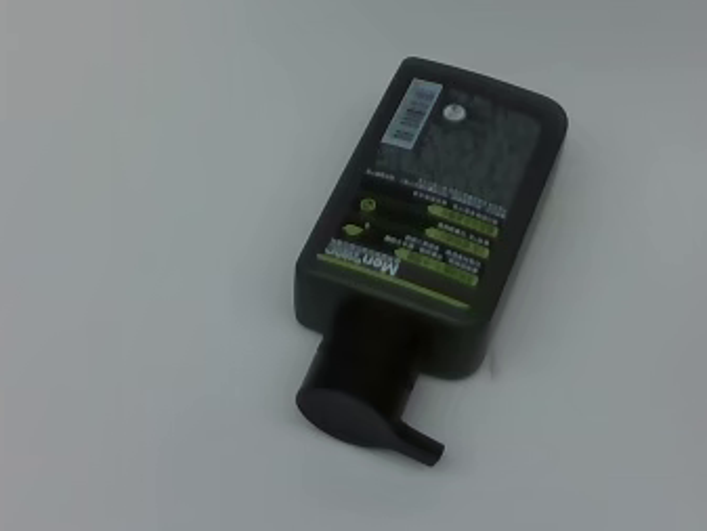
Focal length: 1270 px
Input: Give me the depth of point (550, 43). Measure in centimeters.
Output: 50.9 centimeters.
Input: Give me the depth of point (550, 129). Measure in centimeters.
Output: 43.9 centimeters.
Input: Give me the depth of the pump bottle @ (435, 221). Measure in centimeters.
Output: 41.4 centimeters.
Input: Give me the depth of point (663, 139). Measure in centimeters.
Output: 48.0 centimeters.
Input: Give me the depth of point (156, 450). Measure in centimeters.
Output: 40.6 centimeters.
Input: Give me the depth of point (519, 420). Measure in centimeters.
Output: 41.4 centimeters.
